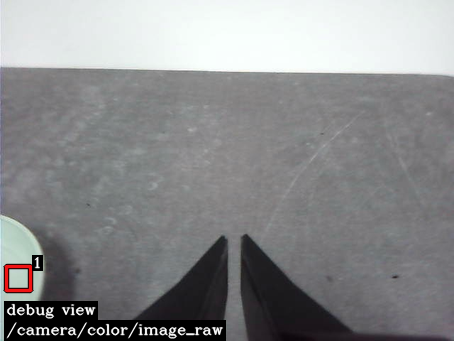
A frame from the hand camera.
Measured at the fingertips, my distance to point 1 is 0.208 m.
